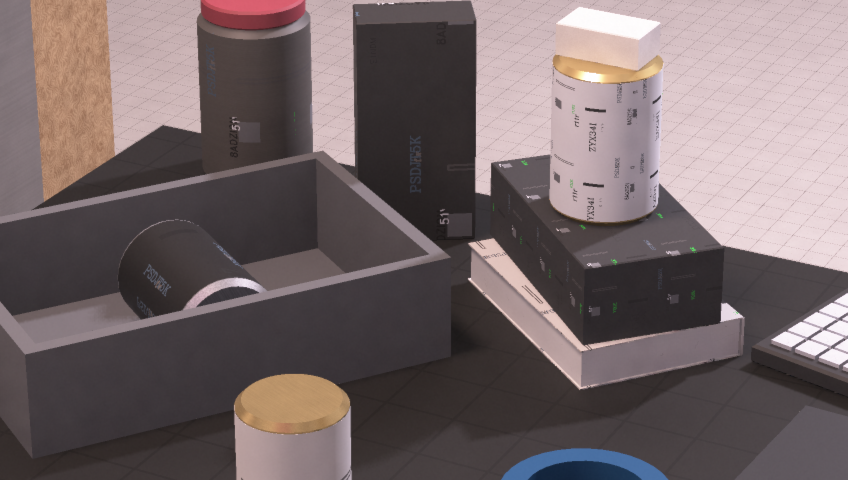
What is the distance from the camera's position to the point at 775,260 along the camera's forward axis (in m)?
1.993

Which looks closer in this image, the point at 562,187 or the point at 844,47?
the point at 562,187

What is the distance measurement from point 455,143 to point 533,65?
2146 millimetres

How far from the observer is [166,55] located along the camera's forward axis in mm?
4163

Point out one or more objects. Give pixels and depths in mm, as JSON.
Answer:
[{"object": "jar", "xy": [254, 82], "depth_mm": 2059}]

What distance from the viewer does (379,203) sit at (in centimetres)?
190.5

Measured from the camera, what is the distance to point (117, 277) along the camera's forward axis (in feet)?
6.352

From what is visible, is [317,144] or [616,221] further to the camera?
[317,144]

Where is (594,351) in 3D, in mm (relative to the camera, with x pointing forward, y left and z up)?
(1811, -113, -74)

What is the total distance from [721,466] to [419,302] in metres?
0.240

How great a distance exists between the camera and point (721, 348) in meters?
1.853

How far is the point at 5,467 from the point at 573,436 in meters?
0.362

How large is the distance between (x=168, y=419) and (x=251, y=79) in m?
0.373

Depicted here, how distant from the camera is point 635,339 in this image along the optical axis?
1.819 m

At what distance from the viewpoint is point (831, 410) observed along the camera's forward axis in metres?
1.791

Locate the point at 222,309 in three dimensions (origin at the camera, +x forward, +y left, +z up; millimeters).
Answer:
(1759, 130, -45)

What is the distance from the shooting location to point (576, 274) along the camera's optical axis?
5.912ft

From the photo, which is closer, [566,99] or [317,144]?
[566,99]
